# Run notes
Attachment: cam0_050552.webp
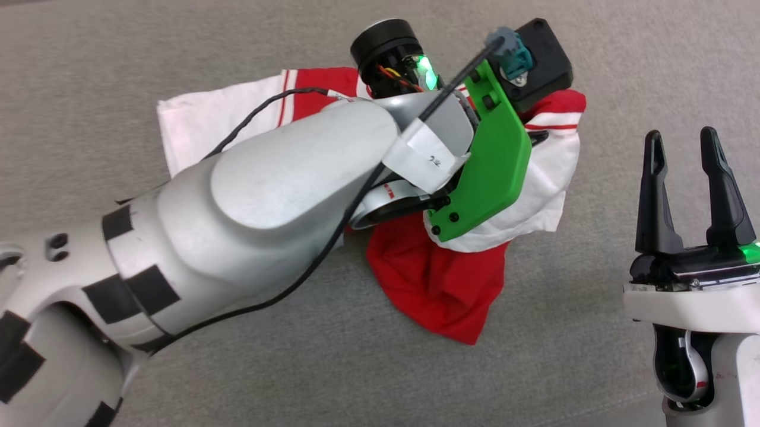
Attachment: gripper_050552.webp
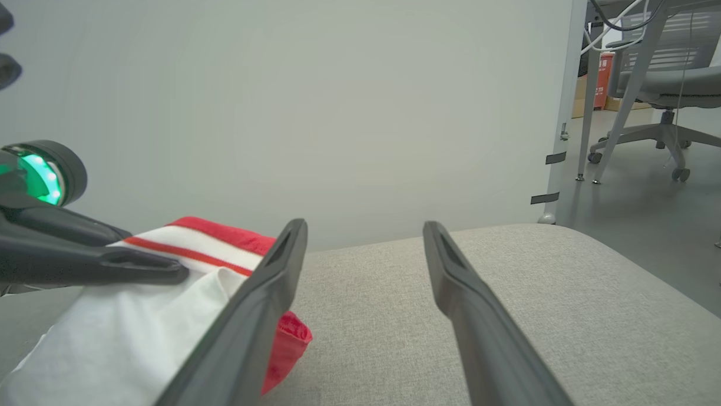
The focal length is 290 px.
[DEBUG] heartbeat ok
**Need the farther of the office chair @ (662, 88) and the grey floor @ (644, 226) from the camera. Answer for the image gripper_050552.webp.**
office chair

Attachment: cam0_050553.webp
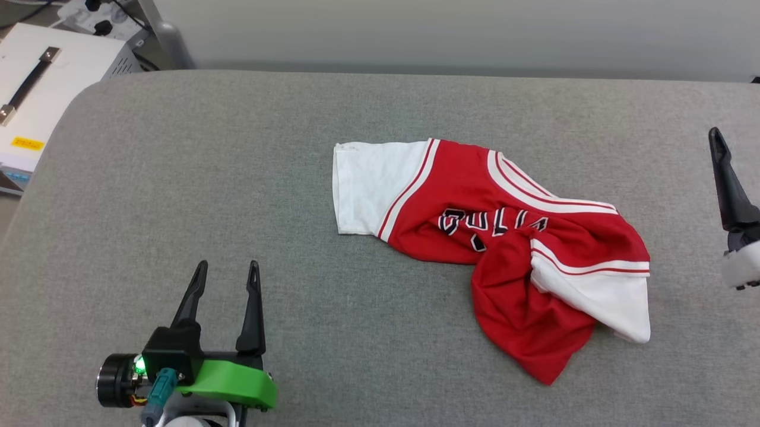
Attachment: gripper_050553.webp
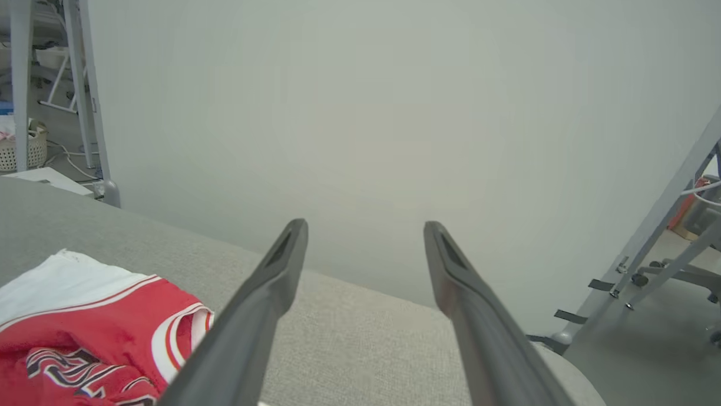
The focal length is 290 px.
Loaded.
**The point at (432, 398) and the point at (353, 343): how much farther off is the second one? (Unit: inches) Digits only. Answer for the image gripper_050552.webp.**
2.1

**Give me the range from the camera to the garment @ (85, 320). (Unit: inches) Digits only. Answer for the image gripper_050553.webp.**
9.8

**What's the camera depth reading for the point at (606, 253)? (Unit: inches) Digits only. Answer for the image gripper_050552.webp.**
14.2

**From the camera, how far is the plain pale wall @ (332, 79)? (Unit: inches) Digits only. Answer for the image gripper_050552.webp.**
21.4

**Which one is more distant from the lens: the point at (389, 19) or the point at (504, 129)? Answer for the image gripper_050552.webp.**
point at (504, 129)

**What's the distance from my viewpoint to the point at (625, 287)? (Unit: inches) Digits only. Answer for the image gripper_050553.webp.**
54.8

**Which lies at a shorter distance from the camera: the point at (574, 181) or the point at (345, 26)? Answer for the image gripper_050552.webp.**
point at (345, 26)

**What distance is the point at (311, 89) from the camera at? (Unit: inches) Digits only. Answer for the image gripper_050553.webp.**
21.3

